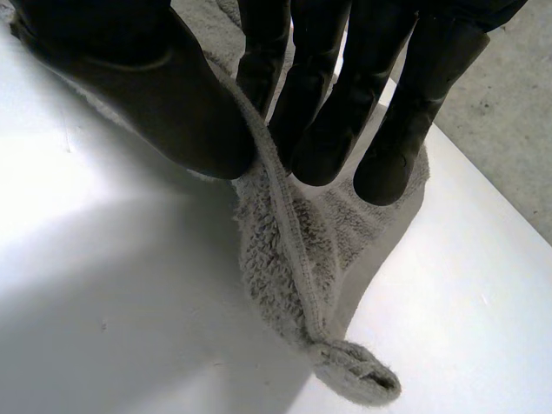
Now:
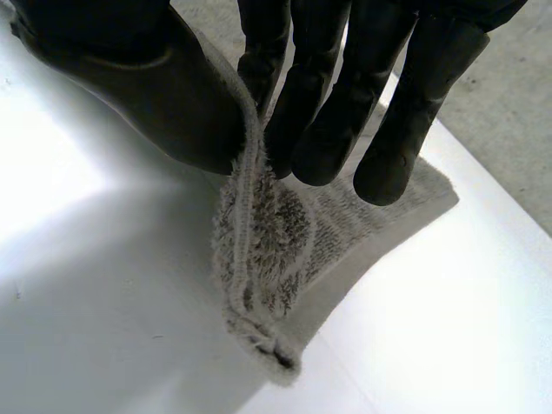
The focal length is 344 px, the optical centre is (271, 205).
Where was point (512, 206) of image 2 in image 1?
[525, 228]
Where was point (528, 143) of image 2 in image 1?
[541, 166]
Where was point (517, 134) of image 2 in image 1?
[530, 158]
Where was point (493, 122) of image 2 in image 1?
[506, 145]
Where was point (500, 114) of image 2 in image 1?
[513, 138]
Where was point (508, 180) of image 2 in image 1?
[521, 202]
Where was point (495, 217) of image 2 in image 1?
[509, 240]
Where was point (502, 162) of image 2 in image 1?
[515, 184]
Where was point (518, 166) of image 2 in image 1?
[531, 189]
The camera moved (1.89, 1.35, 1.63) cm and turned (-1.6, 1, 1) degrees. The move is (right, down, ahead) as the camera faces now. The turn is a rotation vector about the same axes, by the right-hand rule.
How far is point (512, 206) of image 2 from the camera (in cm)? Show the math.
In image 1: (525, 228)
Lens distortion: small
With the camera's turn undone = (525, 228) rotated by (1.6, -1, -1) degrees = (516, 214)
Shift in y = 214 − 206 = 8 px, too small to triangulate
Estimated depth ≈ 53.2 cm
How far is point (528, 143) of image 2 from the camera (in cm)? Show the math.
In image 1: (541, 166)
Lens distortion: small
With the camera's turn undone = (541, 166) rotated by (1.6, -1, -1) degrees = (532, 152)
Shift in y = 152 − 143 = 9 px, too small to triangulate
Estimated depth ≈ 53.9 cm
